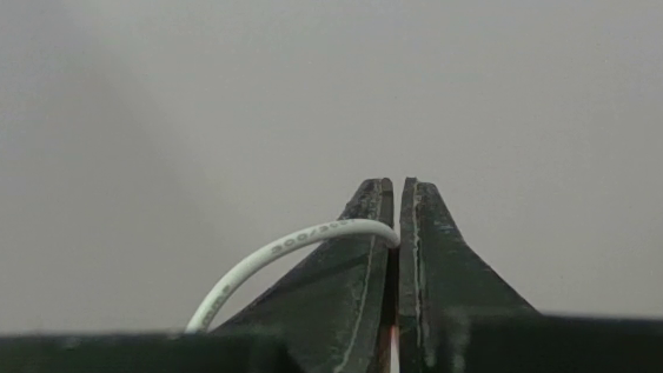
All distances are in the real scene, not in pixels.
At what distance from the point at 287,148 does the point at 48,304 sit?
0.861 feet

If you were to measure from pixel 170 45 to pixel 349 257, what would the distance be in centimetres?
28.0

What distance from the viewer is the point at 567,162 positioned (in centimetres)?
28.1

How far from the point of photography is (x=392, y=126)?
31.6cm

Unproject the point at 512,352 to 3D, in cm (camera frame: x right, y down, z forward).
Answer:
(0.8, 0.7, 3.4)

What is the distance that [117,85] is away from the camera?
1.294 feet

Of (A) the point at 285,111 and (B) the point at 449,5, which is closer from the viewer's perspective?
(B) the point at 449,5

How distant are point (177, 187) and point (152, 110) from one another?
0.143ft

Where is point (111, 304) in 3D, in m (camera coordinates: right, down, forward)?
(-0.135, 0.072, 0.491)

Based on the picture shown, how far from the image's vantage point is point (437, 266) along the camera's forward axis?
0.099 metres

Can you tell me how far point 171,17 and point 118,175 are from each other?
112 millimetres

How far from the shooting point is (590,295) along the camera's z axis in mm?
304

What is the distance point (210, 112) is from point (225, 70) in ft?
0.088

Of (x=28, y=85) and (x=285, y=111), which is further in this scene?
(x=28, y=85)

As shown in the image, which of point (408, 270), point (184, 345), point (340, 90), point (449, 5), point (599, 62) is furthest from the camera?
point (340, 90)

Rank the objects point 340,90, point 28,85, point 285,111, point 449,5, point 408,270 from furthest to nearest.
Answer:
point 28,85 → point 285,111 → point 340,90 → point 449,5 → point 408,270

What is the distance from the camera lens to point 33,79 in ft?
1.407

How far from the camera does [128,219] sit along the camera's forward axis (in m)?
0.441

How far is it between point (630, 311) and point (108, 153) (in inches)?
10.97

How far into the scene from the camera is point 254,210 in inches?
15.08

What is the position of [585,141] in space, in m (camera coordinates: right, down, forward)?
(0.094, -0.016, 0.273)

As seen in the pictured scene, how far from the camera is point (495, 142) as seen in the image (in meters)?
0.294

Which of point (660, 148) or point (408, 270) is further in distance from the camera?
point (660, 148)
